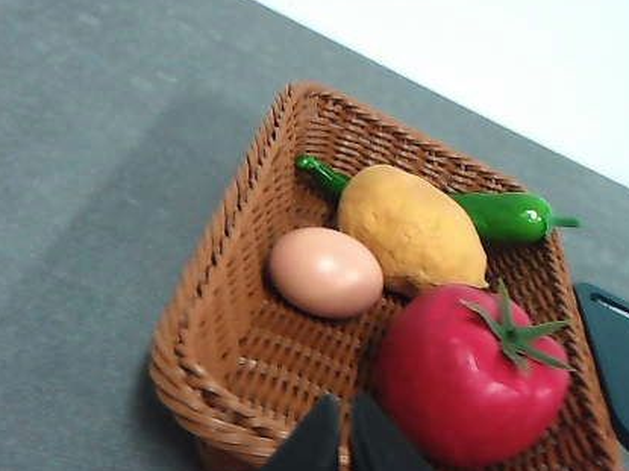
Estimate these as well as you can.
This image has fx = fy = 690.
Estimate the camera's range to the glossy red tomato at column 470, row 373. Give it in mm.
Roughly 274mm from the viewpoint.

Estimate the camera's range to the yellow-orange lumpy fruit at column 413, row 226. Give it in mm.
Roughly 361mm from the viewpoint.

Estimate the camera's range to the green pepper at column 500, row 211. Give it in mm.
Roughly 420mm from the viewpoint.

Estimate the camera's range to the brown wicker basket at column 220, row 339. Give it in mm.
Roughly 284mm from the viewpoint.

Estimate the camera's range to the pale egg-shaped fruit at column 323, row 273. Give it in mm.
Roughly 327mm from the viewpoint.

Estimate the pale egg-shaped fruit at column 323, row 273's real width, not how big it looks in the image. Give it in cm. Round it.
That'd be about 4cm.

